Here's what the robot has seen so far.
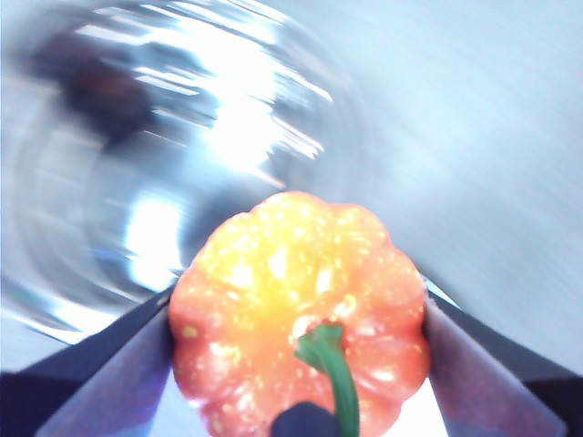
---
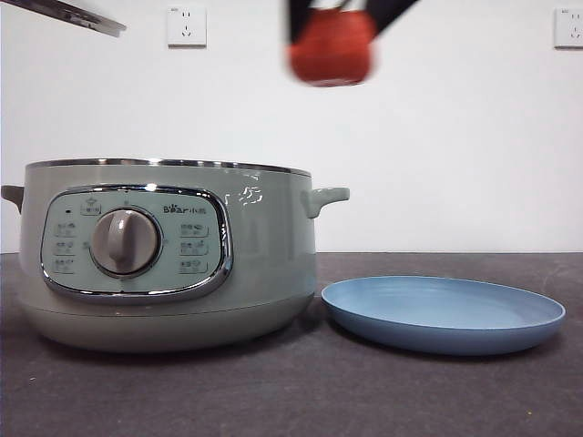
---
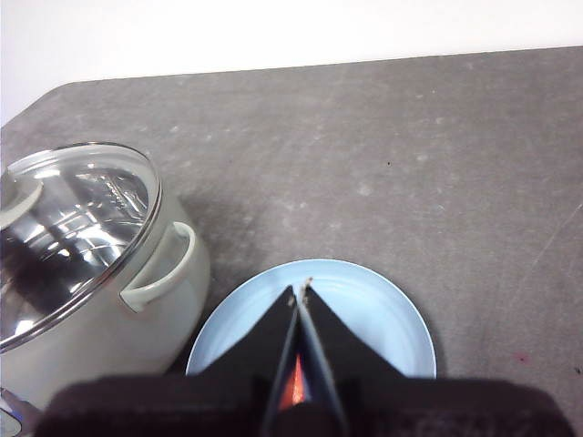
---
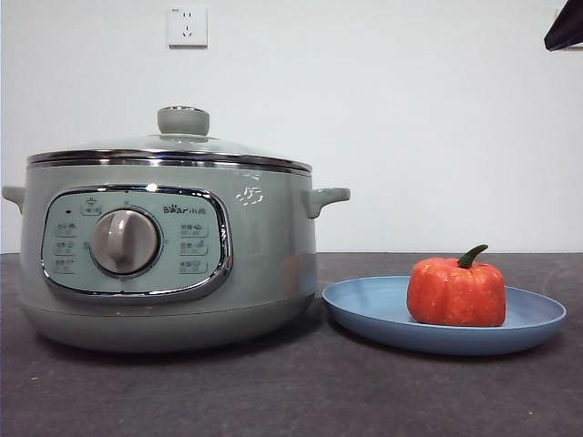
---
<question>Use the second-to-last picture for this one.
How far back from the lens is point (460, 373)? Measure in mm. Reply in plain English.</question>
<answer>The depth of point (460, 373) is 322 millimetres.</answer>
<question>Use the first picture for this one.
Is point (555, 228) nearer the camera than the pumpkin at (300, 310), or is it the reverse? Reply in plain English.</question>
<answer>For point (555, 228) versus the pumpkin at (300, 310), closer to the camera is the pumpkin at (300, 310).</answer>
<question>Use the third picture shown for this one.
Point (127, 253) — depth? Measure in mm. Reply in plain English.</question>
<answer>From the lens, point (127, 253) is about 293 millimetres away.</answer>
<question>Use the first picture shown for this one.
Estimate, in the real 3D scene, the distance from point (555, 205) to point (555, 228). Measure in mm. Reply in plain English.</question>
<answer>The direct distance between point (555, 205) and point (555, 228) works out to 22 millimetres.</answer>
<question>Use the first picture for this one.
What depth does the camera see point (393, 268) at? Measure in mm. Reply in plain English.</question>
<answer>The z-distance from the camera to point (393, 268) is 114 millimetres.</answer>
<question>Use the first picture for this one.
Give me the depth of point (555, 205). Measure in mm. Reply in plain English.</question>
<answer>Seen from the camera, point (555, 205) lies at a depth of 396 millimetres.</answer>
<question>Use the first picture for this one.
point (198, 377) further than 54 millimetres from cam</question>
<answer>Yes.</answer>
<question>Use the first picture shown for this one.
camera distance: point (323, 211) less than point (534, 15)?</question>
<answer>Yes.</answer>
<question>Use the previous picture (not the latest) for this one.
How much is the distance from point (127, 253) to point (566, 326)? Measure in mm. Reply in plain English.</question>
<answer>Taking depth into account, point (127, 253) and point (566, 326) are 344 millimetres apart.</answer>
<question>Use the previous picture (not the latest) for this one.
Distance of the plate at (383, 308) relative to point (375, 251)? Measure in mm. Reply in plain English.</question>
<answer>A straight line from point (375, 251) to the plate at (383, 308) would be 75 millimetres long.</answer>
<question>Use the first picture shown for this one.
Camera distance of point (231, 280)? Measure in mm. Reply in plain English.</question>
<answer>Measured from the camera, point (231, 280) is 101 millimetres away.</answer>
